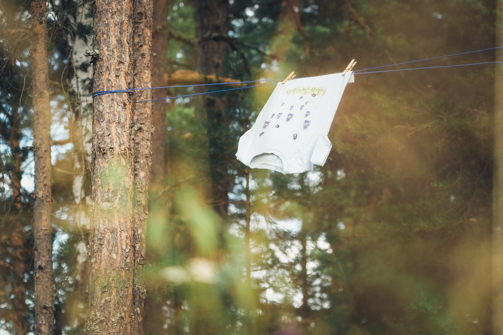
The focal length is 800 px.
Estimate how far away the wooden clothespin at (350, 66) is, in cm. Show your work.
Endpoints: (354, 59), (342, 75)
Real size ~ 13.4 cm
Size in the image = sqrt((354 - 342)**2 + (75 - 59)**2) = 20 px
Distance from the camera = focal length * real size / size in the image = 800 * 13.4 / 20 = 536.0 cm
